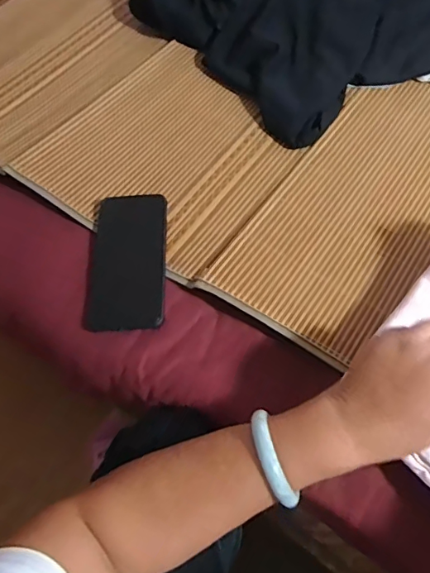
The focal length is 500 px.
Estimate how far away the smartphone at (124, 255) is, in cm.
55.3
